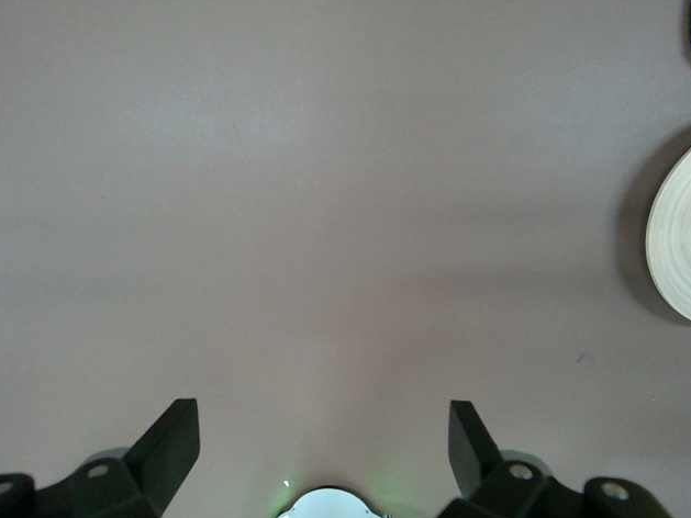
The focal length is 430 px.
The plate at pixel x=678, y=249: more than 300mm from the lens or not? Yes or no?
Yes
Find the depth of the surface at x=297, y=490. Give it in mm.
719mm
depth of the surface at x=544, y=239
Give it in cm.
60.0cm
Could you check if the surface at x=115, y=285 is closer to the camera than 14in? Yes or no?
No
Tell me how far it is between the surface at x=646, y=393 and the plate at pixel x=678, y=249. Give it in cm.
23.3cm
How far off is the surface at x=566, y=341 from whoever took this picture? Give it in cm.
63.3cm
